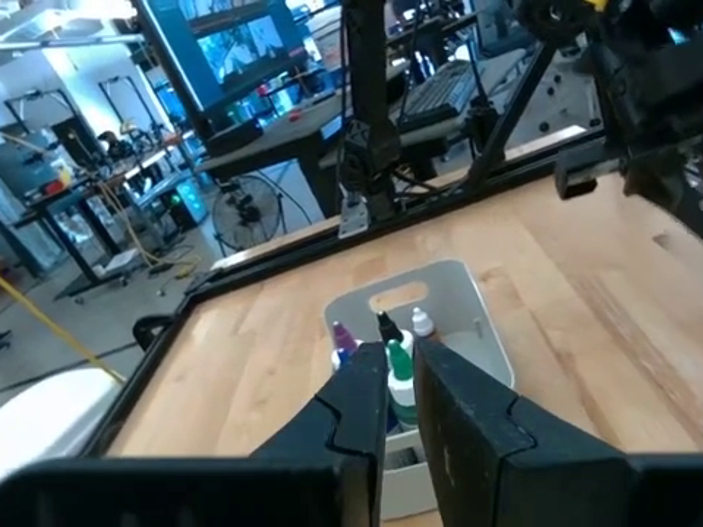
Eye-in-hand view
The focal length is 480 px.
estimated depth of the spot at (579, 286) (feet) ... 1.5
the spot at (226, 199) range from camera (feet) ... 11.3
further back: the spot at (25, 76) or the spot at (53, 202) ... spot at (25, 76)
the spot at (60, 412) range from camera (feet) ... 3.9
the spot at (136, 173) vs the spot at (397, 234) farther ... spot at (136, 173)
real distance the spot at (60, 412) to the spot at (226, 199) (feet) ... 7.9
